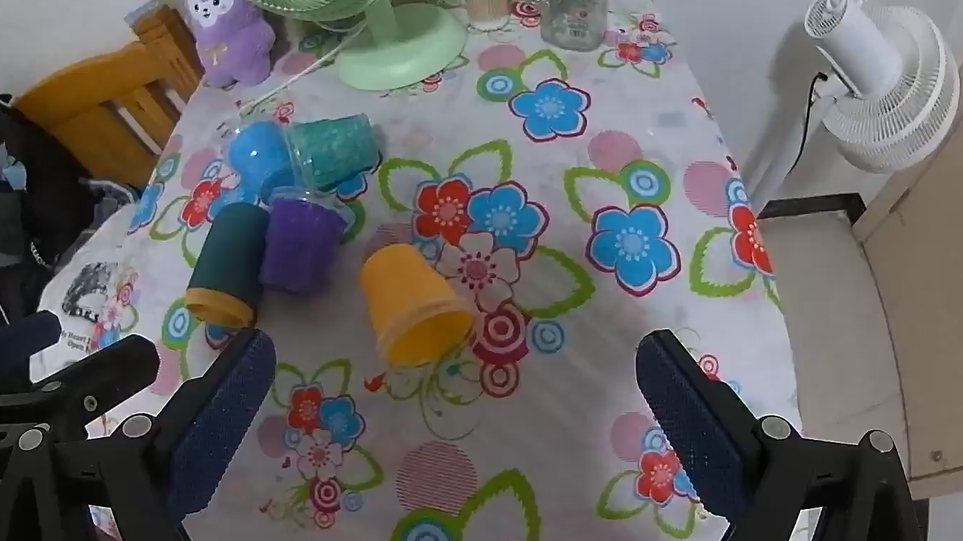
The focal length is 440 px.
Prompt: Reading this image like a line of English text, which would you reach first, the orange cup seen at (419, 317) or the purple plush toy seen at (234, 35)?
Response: the purple plush toy

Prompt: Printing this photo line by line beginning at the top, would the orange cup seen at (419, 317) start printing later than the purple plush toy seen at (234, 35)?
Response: yes

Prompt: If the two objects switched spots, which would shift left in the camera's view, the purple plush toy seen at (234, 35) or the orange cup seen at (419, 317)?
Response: the orange cup

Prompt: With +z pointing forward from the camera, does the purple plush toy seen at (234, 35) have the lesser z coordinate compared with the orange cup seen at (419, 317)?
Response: no

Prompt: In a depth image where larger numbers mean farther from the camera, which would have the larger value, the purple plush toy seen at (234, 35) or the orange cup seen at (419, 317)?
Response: the purple plush toy

